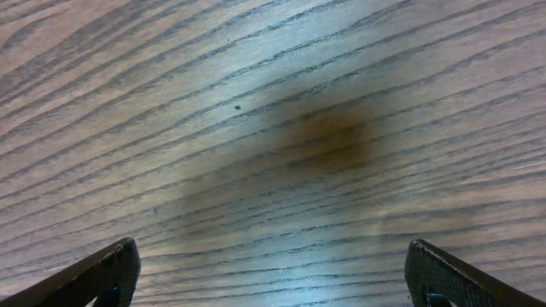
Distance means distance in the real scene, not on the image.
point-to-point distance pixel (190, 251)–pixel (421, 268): 10cm
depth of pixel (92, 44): 12cm
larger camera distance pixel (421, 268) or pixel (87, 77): pixel (87, 77)
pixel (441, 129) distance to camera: 11cm
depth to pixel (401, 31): 11cm
